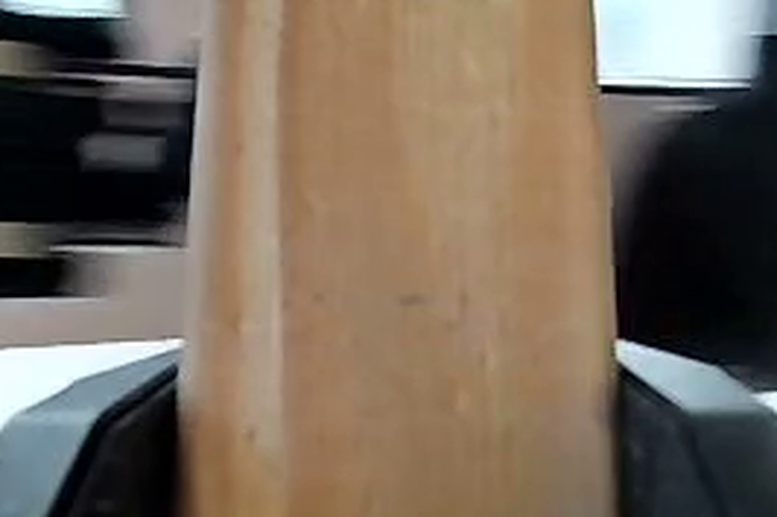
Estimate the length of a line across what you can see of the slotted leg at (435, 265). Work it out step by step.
True size: about 3.8 cm
Edge pixels: (194, 265), (609, 265)
Size in pixels = 609 - 194 = 415 px
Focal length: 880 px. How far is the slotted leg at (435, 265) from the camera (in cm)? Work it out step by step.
Distance from the camera = focal length * true size / size in pixels = 880 * 3.8 / 415 = 8.1 cm
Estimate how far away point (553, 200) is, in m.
0.082
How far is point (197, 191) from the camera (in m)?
0.084
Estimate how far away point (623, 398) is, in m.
0.079
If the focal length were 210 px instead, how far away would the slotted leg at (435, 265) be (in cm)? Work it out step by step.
Distance from the camera = focal length * true size / size in pixels = 210 * 3.8 / 415 = 1.9 cm
